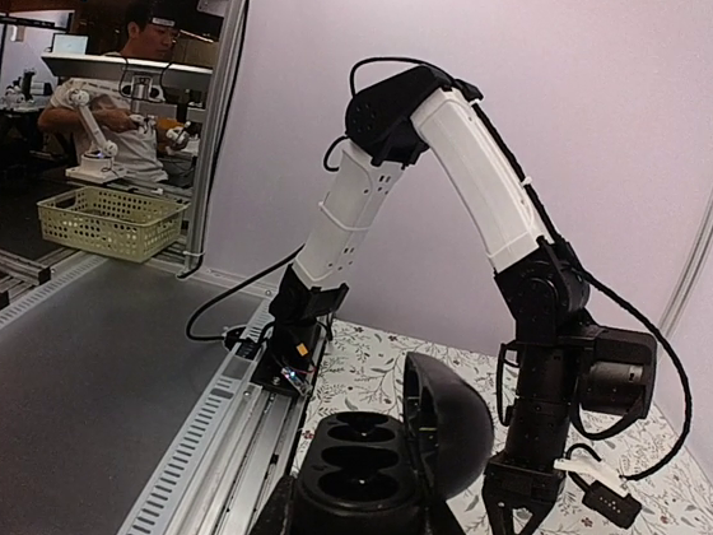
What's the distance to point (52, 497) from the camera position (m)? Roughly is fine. About 0.30 metres
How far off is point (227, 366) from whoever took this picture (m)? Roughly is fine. About 0.58 metres
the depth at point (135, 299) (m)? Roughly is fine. About 0.67 metres
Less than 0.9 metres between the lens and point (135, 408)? Yes
